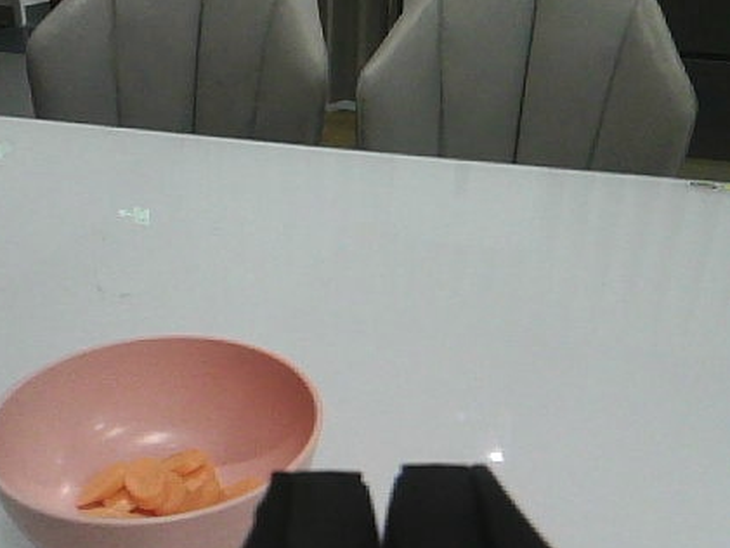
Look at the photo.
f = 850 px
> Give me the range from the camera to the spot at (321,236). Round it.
Measured from the camera, the spot at (321,236) is 69 cm away.
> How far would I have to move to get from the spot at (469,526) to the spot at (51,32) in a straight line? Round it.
The 3D distance between the spot at (469,526) and the spot at (51,32) comes to 137 cm.
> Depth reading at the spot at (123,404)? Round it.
Along the camera's viewing axis, the spot at (123,404) is 41 cm out.
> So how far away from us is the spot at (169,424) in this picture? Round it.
The camera sees the spot at (169,424) at a depth of 41 cm.
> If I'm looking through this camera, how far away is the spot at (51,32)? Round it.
The distance from the camera to the spot at (51,32) is 131 cm.
